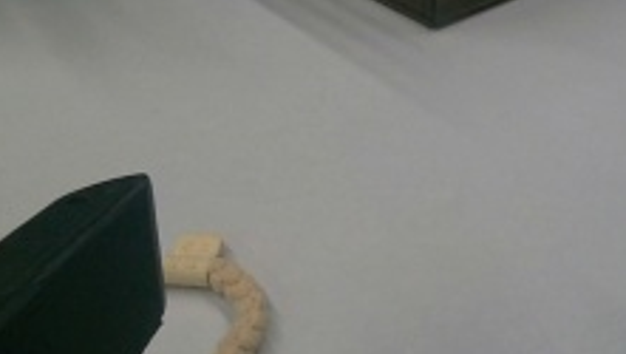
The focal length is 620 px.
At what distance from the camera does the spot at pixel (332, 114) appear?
That's 0.237 m.
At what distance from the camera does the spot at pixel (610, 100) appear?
That's 0.230 m.
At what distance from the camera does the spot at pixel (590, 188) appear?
That's 0.192 m.
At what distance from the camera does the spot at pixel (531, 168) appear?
That's 0.202 m.
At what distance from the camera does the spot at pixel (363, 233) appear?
That's 0.187 m.
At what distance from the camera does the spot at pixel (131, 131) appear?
That's 0.239 m.
